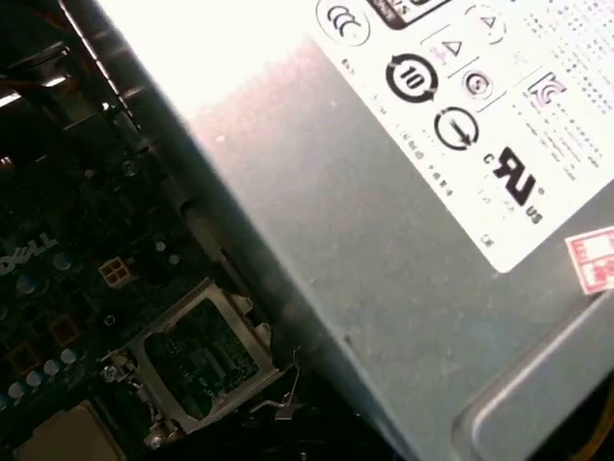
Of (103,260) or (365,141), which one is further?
(103,260)

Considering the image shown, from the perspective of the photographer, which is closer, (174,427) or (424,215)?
(424,215)

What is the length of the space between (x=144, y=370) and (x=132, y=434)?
0.026 metres

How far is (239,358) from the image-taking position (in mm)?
171

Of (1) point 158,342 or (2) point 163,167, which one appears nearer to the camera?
(1) point 158,342

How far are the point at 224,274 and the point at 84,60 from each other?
0.105m

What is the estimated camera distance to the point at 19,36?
131 millimetres

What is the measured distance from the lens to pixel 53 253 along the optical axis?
0.552 feet

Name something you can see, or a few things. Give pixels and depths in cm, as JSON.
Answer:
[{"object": "cpu", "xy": [67, 437], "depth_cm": 15.0}, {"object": "metal socket plate", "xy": [197, 351], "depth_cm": 16.9}, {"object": "white label", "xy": [480, 182], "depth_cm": 4.5}]

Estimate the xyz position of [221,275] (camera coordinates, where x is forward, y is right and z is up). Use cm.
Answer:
(17.9, -4.0, -1.9)

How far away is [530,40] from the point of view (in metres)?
0.050

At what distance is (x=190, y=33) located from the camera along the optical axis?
44 mm

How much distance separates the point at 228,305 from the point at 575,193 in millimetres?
124

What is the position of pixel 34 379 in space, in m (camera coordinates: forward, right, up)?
(0.150, -0.109, -0.058)

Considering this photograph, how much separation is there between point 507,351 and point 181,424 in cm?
15.5

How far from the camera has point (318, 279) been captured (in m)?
0.040

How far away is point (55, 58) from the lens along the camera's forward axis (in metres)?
0.146

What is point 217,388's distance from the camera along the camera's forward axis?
167 mm
